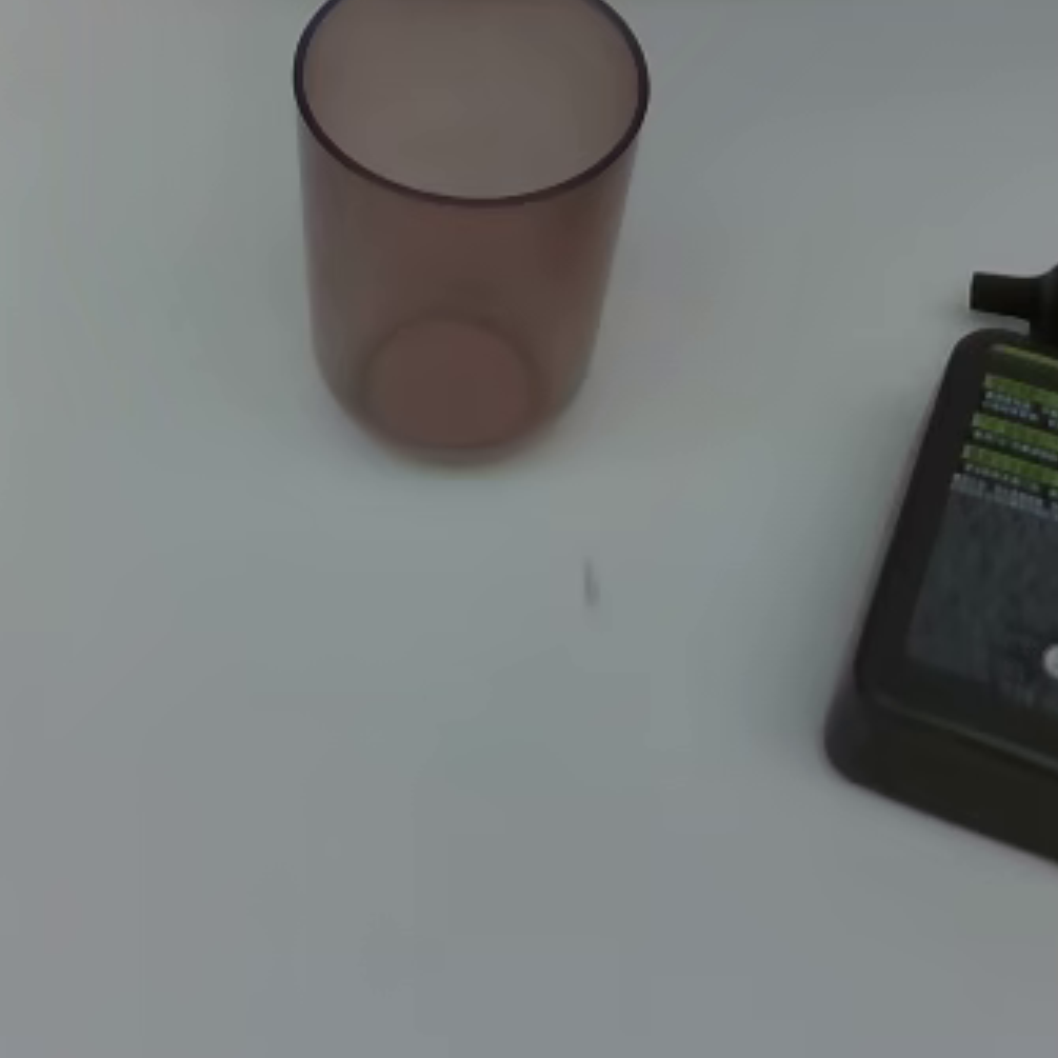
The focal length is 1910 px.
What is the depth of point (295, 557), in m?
0.422
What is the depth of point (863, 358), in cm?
46.1
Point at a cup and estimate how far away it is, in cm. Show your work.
Location: (472, 93)
Opposite edges: (308, 219), (623, 196)
Size in pixels = √((623 − 308)² + (219 − 196)²) = 316 px
Actual size ≈ 6.4 cm
Depth = focal length × actual size / size in pixels = 1910 × 6.4 / 316 = 38.7 cm
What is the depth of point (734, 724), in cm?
40.5
